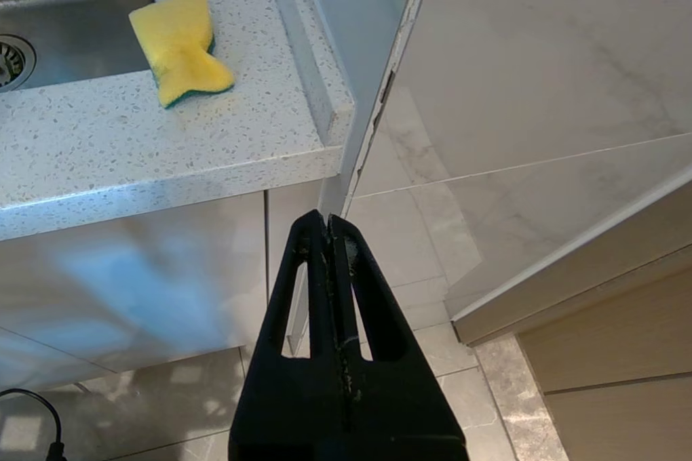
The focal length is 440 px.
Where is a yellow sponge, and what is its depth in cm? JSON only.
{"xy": [179, 47], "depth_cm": 31.2}
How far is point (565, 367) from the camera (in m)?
0.942
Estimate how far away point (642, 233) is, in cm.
54.5
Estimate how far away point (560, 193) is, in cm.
43.0
